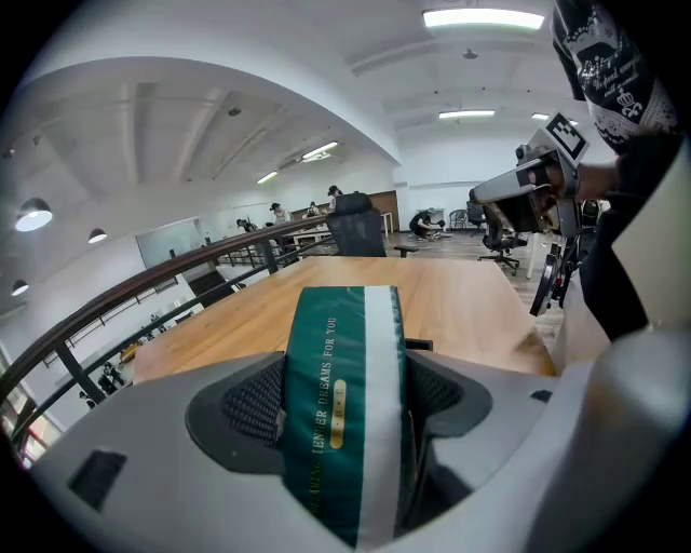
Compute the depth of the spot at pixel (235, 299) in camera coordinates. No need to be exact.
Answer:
The camera is 2 feet from the spot at pixel (235, 299).
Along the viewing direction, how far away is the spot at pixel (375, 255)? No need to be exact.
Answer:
It's 5 feet away.
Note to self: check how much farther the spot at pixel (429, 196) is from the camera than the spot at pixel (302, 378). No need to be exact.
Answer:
13 feet, approximately.
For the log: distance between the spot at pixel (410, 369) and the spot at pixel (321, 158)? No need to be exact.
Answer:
My estimate is 19 feet.
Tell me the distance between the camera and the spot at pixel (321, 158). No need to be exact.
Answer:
The depth is 14 feet.
